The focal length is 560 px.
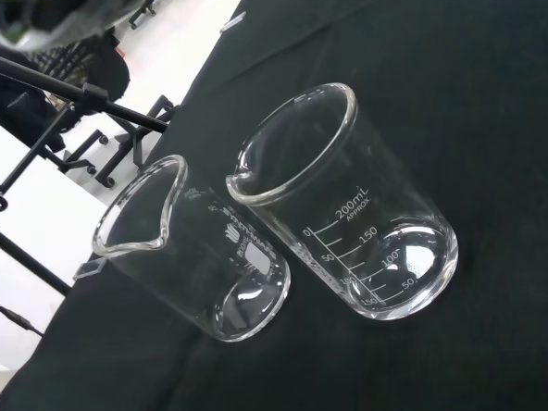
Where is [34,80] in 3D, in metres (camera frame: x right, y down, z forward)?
(-0.301, -0.158, 0.724)

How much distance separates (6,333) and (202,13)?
8.184 ft

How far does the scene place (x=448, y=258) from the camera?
0.26m

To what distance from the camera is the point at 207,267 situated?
30.5cm

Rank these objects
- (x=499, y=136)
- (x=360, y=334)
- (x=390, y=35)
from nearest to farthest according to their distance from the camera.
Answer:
(x=360, y=334) < (x=499, y=136) < (x=390, y=35)

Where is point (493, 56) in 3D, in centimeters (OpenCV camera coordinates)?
(13.4, -9.1, 34.6)

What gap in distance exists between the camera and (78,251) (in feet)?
7.07

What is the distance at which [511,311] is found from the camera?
0.755 ft

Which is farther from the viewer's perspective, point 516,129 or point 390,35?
point 390,35

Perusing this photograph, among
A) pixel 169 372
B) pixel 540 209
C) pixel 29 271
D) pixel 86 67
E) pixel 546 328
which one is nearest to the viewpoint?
pixel 546 328

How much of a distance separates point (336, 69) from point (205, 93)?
23.1 centimetres

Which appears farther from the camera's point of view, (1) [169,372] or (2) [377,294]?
(1) [169,372]

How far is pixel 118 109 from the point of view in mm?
737

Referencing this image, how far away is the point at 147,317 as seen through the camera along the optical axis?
1.380 ft

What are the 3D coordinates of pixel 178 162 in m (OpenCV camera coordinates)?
(-0.052, -0.024, 0.311)

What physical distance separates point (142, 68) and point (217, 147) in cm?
351.1

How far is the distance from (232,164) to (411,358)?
28.5 centimetres

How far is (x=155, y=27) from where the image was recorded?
4.40 m

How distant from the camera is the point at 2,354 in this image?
186.3cm

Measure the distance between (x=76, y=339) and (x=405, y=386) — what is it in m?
0.32

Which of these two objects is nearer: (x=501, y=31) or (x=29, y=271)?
(x=501, y=31)

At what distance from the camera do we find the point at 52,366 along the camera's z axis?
18.54 inches

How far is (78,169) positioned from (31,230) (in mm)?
1265
